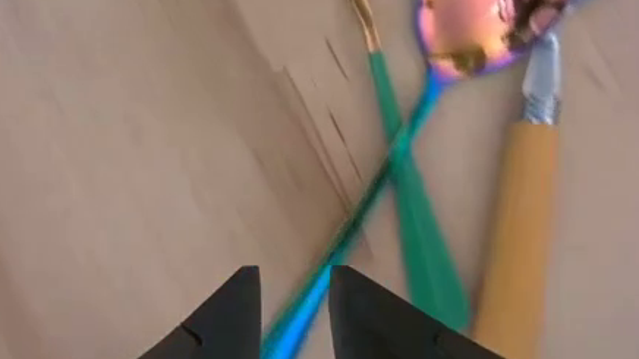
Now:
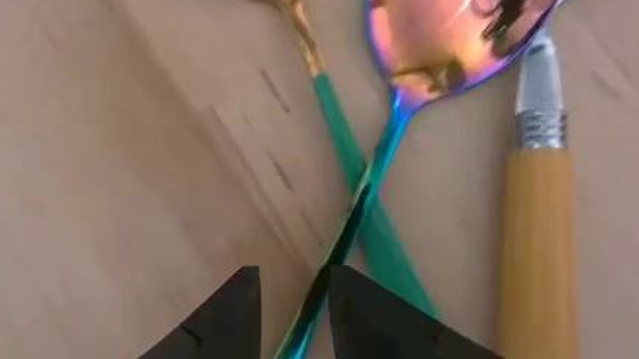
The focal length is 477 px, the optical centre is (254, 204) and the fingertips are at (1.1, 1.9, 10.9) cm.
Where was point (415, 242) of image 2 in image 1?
[434, 186]
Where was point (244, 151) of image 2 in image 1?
[308, 106]
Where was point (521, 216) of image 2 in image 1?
[515, 173]
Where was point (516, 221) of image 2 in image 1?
[511, 177]
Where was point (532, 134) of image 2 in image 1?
[533, 111]
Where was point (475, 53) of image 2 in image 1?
[496, 47]
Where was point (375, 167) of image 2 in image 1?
[410, 127]
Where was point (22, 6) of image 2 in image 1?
out of view
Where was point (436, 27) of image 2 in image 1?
[469, 23]
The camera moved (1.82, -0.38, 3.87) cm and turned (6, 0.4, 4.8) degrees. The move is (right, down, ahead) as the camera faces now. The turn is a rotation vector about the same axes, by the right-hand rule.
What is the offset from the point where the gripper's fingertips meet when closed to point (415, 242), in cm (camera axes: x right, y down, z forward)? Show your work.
In image 1: (434, 186)
Lens distortion: small
With the camera's turn undone = (434, 186) rotated by (-6, -0.4, -4.8) degrees = (430, 221)
Parallax in y = 221 - 242 = -21 px
Pixels from centre = 221 - 204 = 17 px
Depth = (focal length * move down - pixels from centre * move ahead) / parallax = (477 * (-0.38) - 17 * 3.87) / (-21) = (-181.26 - 65.79) / (-21) = -247.05 / (-21) = 11.8 cm
Right of the camera = (x - centre x) * depth / focal length = (415 - 254) * 11.8 / 477 = 4.0 cm
Down from the camera = (y - centre y) * depth / focal length = (242 - 204) * 11.8 / 477 = 0.9 cm
Offset = (right, down, depth) - fingertips = (4.0, 0.9, 11.8) - (1.1, 1.9, 10.9) = (2.9, -1.0, 0.9) cm
If I closed now, would that point be between the fingertips? maybe
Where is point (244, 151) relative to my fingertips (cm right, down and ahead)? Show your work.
In image 1: (308, 106)
Lens distortion: small
With the camera's turn undone = (308, 106) rotated by (-6, -0.4, -4.8) degrees = (298, 153)
Parallax in x = 298 - 244 = 54 px
Pixels from centre = 298 - 254 = 44 px
Depth = (focal length * move right - pixels from centre * move ahead) / parallax = (477 * 1.82 - 44 * 3.87) / 54 = (868.14 - 170.28) / 54 = 697.86 / 54 = 12.9 cm
Right of the camera = (x - centre x) * depth / focal length = (244 - 254) * 12.9 / 477 = -0.3 cm
Down from the camera = (y - centre y) * depth / focal length = (151 - 204) * 12.9 / 477 = -1.4 cm
Offset = (right, down, depth) - fingertips = (-0.3, -1.4, 12.9) - (1.1, 1.9, 10.9) = (-1.4, -3.3, 2.0) cm
If I closed now, would that point be between the fingertips? no
